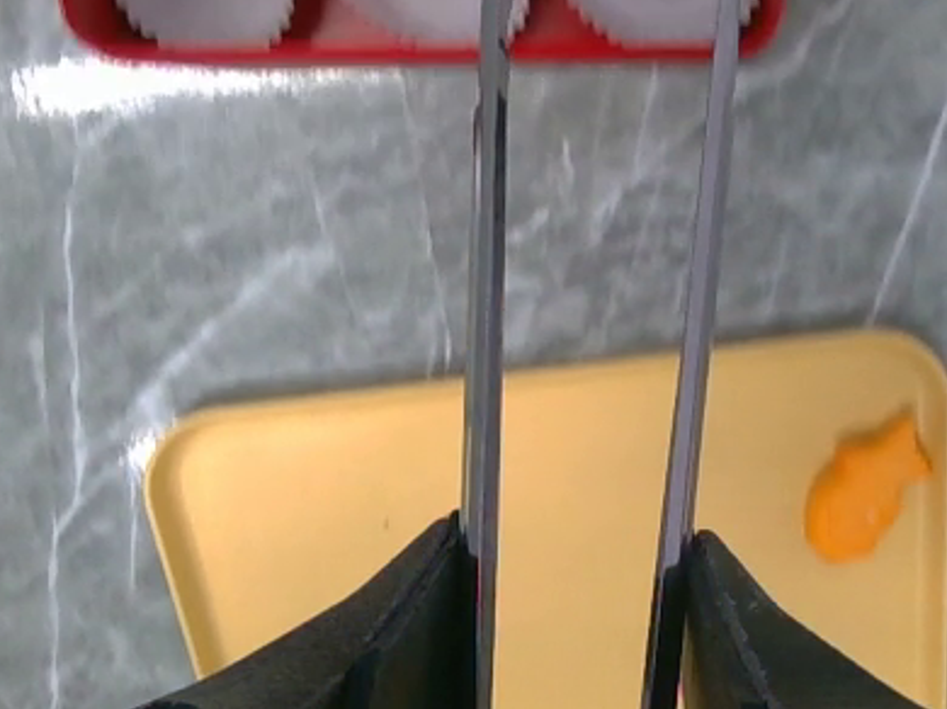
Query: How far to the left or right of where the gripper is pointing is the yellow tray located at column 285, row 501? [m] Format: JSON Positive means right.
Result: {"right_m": -0.125}
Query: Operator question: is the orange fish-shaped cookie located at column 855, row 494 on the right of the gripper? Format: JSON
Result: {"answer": true}
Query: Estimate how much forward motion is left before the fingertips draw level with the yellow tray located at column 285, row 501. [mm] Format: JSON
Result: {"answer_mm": 130}
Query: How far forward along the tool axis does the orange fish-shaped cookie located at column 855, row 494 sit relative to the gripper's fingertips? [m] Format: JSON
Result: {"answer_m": 0.136}
